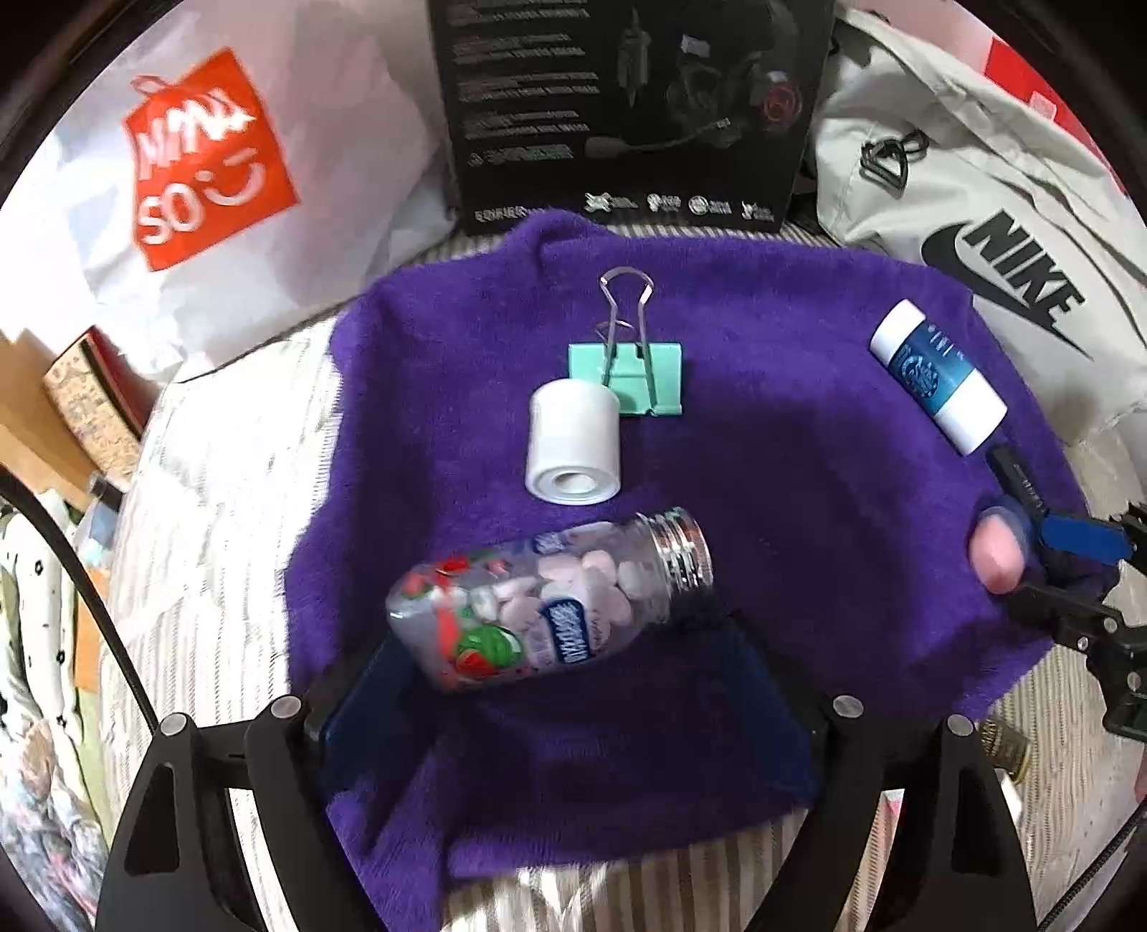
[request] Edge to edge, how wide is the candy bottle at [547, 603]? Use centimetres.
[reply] ~3.6 cm
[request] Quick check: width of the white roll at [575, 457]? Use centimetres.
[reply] ~2.7 cm
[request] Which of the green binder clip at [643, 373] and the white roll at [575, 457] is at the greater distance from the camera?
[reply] the green binder clip
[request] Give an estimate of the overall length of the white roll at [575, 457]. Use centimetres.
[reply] ~4.0 cm
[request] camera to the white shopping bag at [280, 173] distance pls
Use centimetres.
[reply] ~11.0 cm
